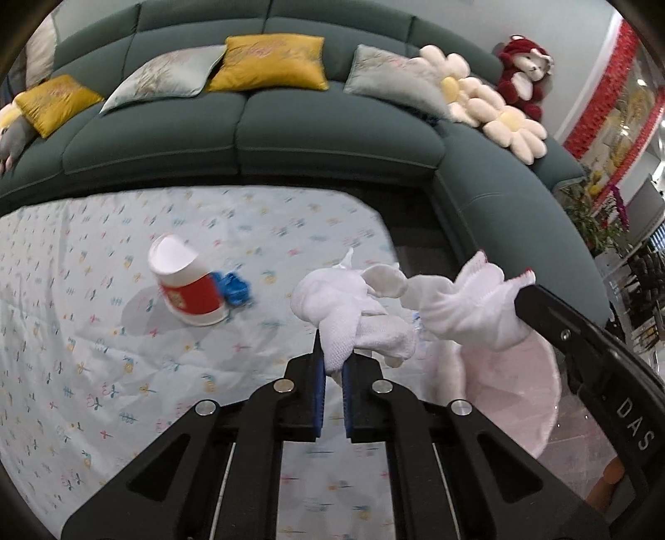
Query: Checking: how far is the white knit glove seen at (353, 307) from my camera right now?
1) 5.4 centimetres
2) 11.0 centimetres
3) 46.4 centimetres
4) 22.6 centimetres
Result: 2)
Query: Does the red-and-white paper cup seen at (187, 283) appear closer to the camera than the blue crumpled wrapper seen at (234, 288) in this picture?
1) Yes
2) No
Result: 1)
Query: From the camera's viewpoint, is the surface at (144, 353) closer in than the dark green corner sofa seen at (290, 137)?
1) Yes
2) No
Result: 1)
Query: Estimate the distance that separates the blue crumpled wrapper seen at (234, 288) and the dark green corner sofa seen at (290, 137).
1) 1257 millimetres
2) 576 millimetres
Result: 2)
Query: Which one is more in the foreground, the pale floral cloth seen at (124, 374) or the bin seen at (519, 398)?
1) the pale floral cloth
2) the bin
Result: 1)
